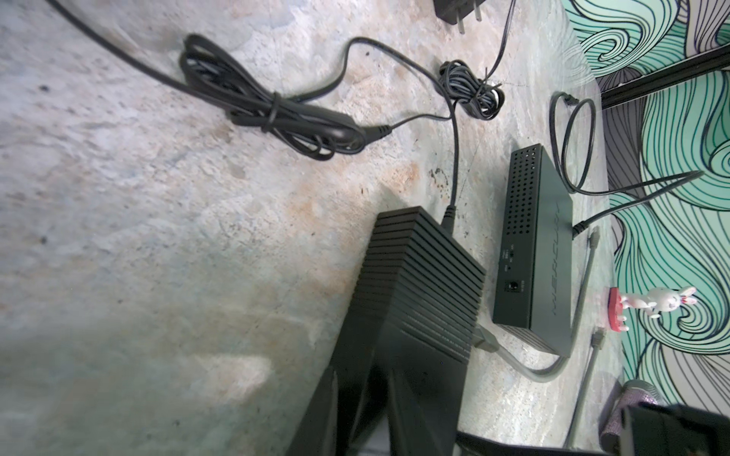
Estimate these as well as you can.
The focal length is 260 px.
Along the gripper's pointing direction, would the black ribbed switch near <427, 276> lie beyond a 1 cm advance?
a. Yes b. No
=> a. Yes
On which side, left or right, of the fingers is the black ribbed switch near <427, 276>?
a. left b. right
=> b. right
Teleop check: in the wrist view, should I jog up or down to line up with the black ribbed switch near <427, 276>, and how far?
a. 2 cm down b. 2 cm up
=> b. 2 cm up
